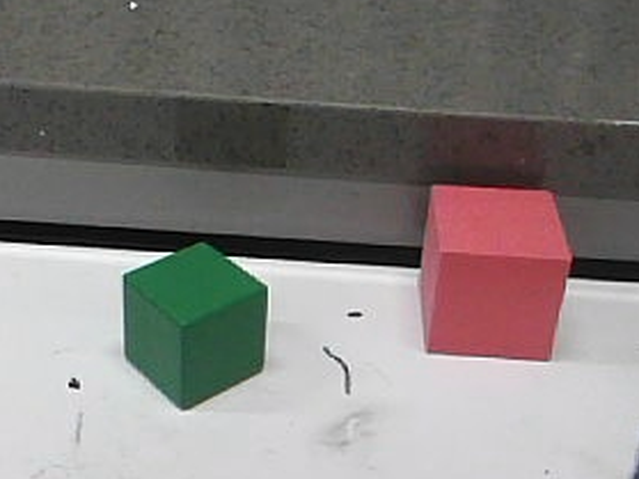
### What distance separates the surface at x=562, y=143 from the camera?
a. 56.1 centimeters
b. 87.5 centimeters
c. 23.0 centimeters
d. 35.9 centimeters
a. 56.1 centimeters

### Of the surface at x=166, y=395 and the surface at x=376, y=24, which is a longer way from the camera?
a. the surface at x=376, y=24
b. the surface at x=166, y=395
a. the surface at x=376, y=24

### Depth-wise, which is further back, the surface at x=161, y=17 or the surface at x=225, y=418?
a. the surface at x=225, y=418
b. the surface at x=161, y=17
b. the surface at x=161, y=17

